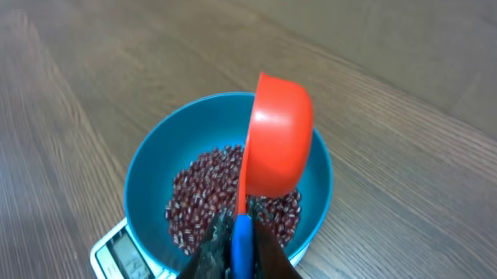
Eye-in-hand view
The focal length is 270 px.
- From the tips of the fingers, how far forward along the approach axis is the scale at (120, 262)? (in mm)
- 113 millimetres
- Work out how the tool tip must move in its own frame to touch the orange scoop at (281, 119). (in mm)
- right by 14 millimetres, then up by 29 millimetres, then forward by 31 millimetres
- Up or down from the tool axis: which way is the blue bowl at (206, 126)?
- down
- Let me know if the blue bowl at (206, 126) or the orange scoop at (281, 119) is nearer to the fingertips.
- the orange scoop
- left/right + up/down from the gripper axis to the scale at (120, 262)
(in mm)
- left by 127 millimetres, then down by 159 millimetres
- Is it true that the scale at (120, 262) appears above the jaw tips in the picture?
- no
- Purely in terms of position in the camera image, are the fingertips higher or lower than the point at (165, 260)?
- higher
